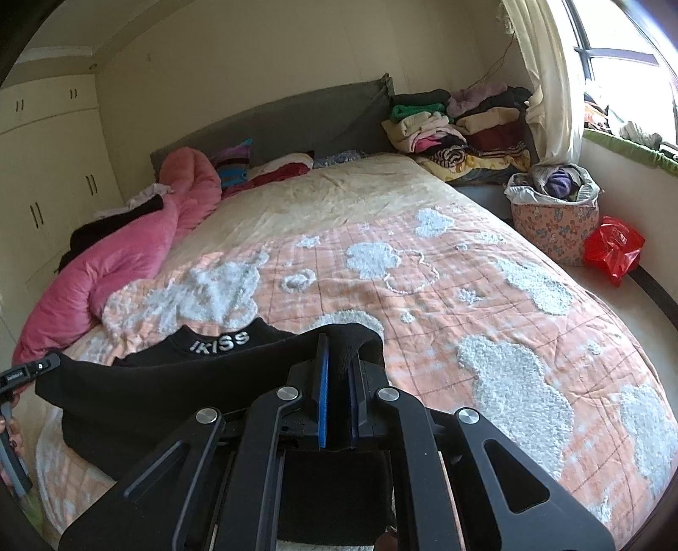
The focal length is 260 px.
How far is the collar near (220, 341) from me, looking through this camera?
31 centimetres
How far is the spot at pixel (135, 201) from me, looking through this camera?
102 centimetres
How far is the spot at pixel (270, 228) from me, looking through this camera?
75 centimetres
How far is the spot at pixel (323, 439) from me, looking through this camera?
6 centimetres
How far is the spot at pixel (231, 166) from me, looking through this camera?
160 centimetres
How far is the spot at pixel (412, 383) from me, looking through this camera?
23 centimetres
